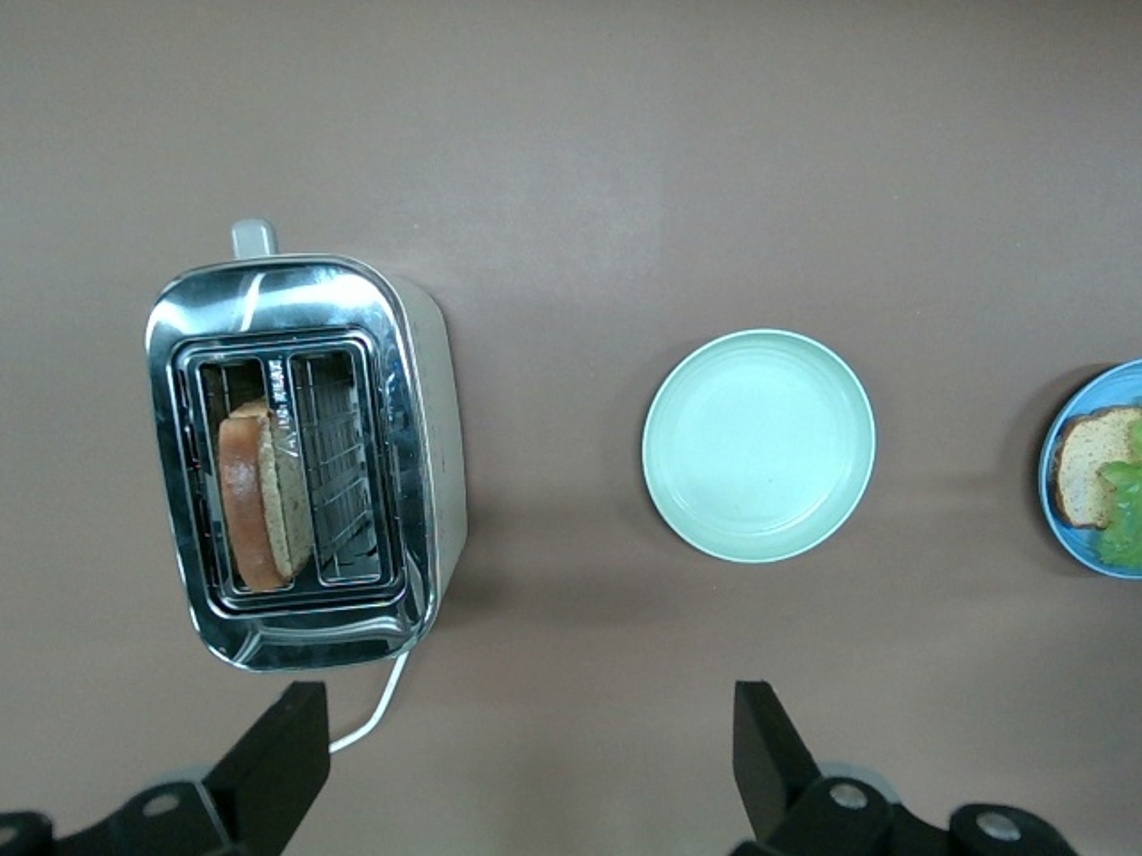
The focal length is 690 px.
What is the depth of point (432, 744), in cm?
62.6
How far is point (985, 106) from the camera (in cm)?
56.8
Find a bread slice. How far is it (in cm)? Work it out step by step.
Pixel: (259, 462)
Opposite edges: (249, 403), (278, 588)
Span in the image = √((278 - 249)² + (588 - 403)²) = 187 px
Actual span ≈ 10.6 cm
Distance = focal length × actual span / span in the image = 690 × 10.6 / 187 = 39.1 cm
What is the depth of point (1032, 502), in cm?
61.9
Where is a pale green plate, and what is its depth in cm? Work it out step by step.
Pixel: (759, 437)
Opposite edges: (643, 445), (873, 445)
Span in the image = 873 - 643 = 230 px
Actual span ≈ 19.7 cm
Distance = focal length × actual span / span in the image = 690 × 19.7 / 230 = 59.1 cm
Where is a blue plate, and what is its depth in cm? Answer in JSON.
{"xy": [1116, 387], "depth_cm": 59.6}
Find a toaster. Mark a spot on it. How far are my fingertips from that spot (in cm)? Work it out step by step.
Where the fingertips would meet: at (533, 697), depth ≈ 16.4 cm
Toaster: at (334, 343), depth ≈ 39.3 cm
Ahead = object depth - fingertip depth = 39.3 - 16.4 = 22.9 cm
Right of the fingertips ≈ -12.7 cm
Down from the fingertips ≈ -11.5 cm
Distance = √(ahead² + right² + down²) = √(22.9² + (-12.7)² + (-11.5)²) = 28.6 cm
